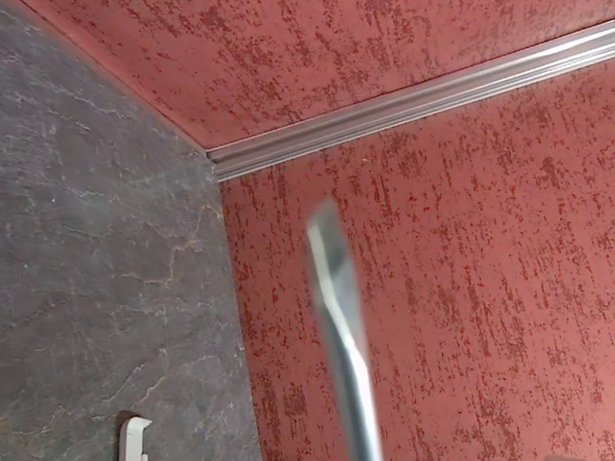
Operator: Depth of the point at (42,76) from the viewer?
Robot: It's roughly 18.4 inches from the lens.
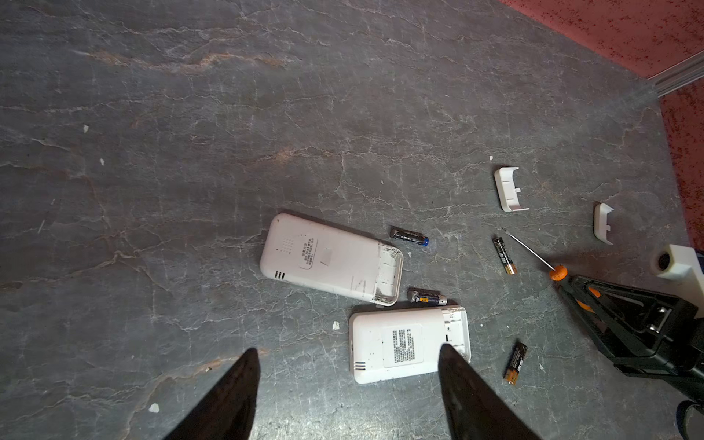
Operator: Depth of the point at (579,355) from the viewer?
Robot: It's roughly 12.3 inches from the lens.
